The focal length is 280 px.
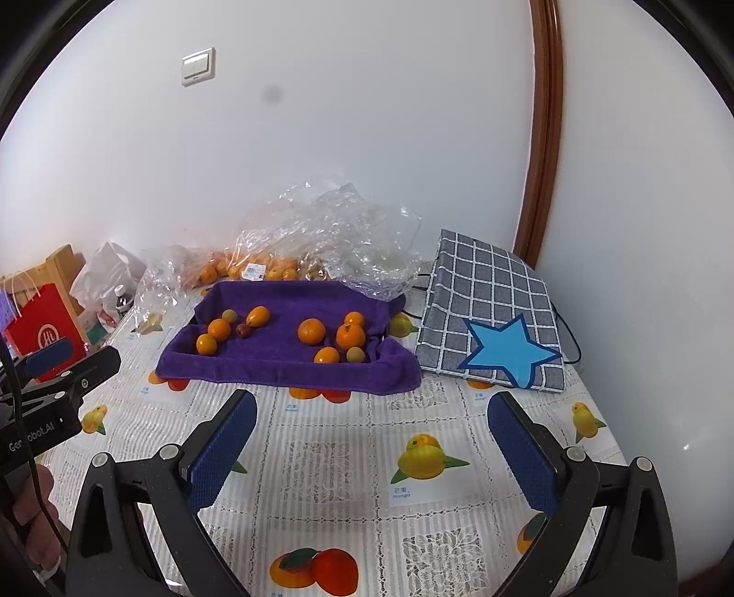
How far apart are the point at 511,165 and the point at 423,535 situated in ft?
2.383

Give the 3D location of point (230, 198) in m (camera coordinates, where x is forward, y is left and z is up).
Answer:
(0.573, 0.336, 0.271)

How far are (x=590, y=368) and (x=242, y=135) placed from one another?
88.4 cm

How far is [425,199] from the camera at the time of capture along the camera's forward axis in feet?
1.996

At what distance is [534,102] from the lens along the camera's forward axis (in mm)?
449

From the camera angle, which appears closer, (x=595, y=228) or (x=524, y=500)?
(x=524, y=500)

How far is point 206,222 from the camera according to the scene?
0.599 m

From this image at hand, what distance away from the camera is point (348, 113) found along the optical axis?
48.7 centimetres

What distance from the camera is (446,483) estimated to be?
0.831 feet

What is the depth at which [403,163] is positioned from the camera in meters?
0.559

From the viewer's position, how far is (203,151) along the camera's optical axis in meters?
0.495

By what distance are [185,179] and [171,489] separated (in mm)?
732

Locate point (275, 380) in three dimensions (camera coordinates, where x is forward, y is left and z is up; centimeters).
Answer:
(35.4, 13.0, -9.1)

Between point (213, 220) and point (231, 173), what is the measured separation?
5.14 inches

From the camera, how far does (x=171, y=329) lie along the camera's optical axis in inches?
17.10

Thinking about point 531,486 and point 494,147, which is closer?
point 531,486

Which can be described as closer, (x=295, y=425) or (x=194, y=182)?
(x=295, y=425)

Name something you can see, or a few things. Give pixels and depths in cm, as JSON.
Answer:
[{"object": "small dark red fruit", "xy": [243, 330], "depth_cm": 41.7}, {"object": "purple towel", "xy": [257, 367], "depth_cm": 34.3}, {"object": "blue star", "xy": [509, 350], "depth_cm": 38.9}]
